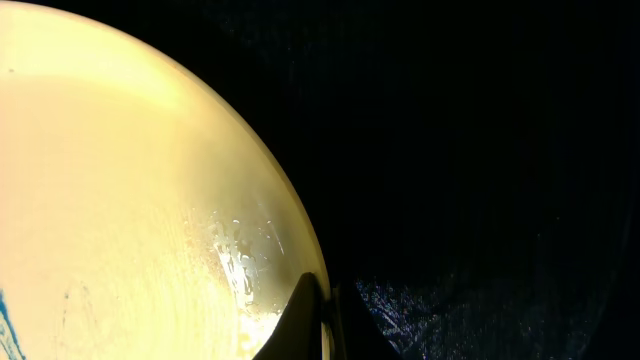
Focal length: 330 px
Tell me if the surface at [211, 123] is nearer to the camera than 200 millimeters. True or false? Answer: true
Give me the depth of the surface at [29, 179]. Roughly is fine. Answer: 113 millimeters
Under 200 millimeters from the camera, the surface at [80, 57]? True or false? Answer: true
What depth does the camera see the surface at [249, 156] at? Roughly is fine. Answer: 102 millimeters
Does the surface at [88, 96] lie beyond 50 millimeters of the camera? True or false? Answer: true
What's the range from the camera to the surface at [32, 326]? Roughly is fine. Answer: 120 millimeters
